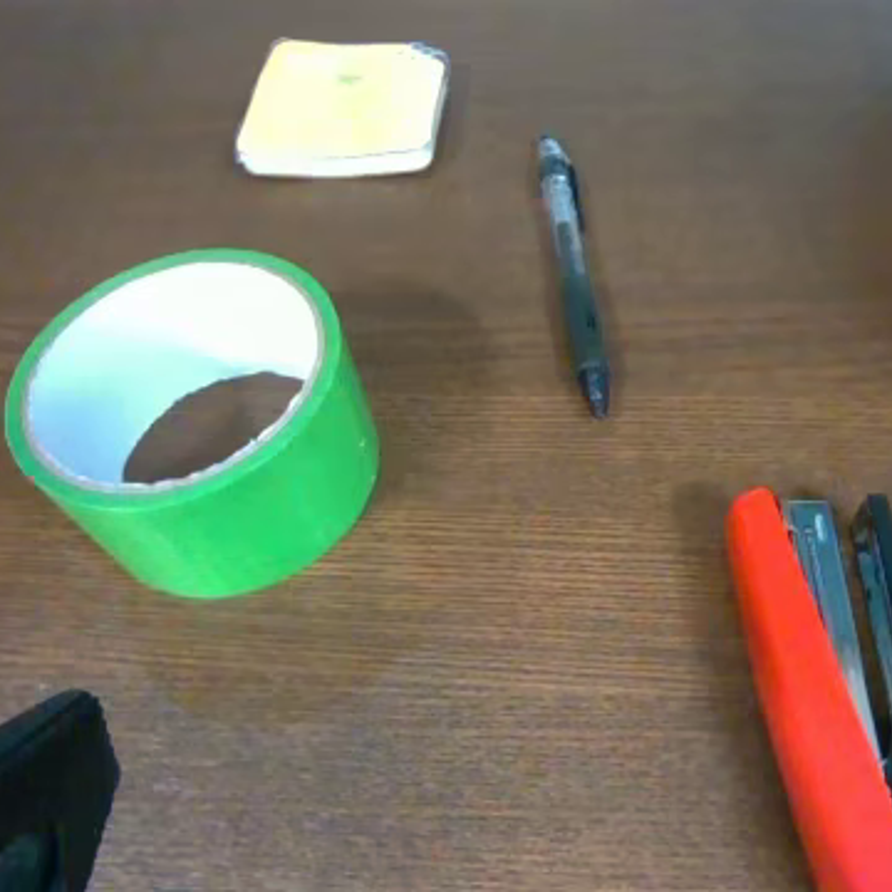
Input: Check whether the green tape roll at pixel (209, 318) measures more than 0.2 m from side to side.
Output: no
Input: the green tape roll at pixel (209, 318) vs the yellow spiral notepad at pixel (348, 97), which is further away
Reply in plain English.
Output: the yellow spiral notepad
Input: The dark pen at pixel (556, 174) is how far from the camera? Reply in plain English.
Output: Roughly 0.313 m.
